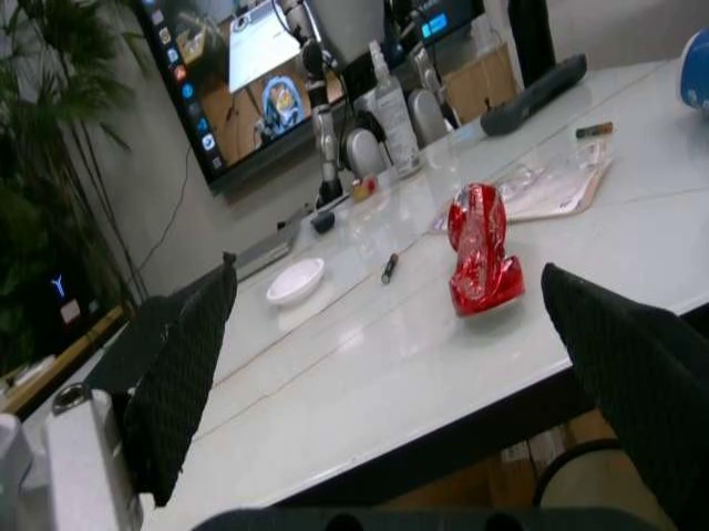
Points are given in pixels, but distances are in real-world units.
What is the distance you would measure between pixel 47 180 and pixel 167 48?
101.5 cm

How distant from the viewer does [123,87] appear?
234.6 centimetres

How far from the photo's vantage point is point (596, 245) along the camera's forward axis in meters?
0.292

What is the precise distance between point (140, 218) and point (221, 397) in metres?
2.593

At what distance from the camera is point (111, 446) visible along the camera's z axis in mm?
64

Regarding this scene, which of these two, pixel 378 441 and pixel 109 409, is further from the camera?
pixel 378 441

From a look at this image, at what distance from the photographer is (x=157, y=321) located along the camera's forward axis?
87 mm

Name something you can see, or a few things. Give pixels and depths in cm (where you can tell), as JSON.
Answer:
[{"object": "red wrapper", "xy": [482, 249], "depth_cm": 29.5}, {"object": "white round scrap", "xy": [295, 280], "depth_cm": 55.2}, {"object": "clear plastic pack", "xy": [554, 183]}]

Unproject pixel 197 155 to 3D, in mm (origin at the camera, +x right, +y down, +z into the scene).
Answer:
(-1026, -564, 2392)

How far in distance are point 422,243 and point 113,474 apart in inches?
16.76

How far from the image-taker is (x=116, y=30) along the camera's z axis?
2.250 metres

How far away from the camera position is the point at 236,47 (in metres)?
2.201

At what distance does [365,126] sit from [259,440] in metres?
0.875

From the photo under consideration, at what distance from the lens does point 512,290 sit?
0.267 m

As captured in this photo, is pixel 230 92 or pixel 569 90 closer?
pixel 569 90

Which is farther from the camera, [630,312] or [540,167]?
[540,167]

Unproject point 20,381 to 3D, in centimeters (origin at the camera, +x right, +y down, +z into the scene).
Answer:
(-121.1, 31.3, 129.9)

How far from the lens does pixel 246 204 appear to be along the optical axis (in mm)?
2571
